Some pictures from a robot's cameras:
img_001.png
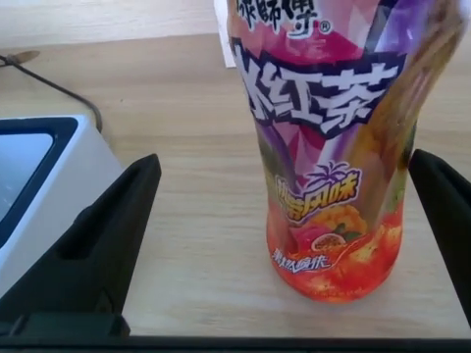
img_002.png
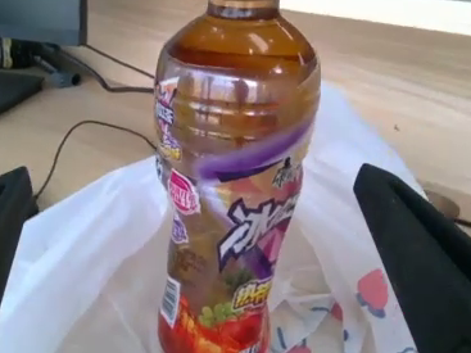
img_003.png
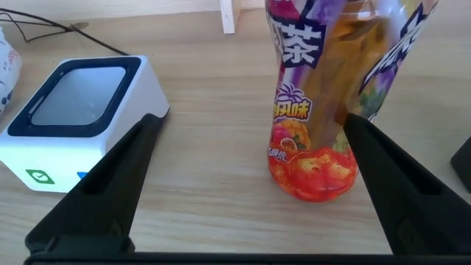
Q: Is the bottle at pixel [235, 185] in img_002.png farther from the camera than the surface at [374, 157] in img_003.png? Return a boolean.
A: true
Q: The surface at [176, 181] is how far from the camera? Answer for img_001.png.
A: 213 mm
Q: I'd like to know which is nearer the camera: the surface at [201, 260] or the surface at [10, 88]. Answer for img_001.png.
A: the surface at [201, 260]
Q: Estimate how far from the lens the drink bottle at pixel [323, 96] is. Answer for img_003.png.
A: 116 mm
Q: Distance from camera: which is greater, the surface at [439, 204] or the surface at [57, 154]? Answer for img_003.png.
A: the surface at [57, 154]
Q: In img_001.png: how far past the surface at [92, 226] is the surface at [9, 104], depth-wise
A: 275 mm
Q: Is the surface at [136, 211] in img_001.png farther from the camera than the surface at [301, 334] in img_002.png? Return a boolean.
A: false
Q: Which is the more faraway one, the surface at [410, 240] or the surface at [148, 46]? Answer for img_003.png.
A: the surface at [148, 46]
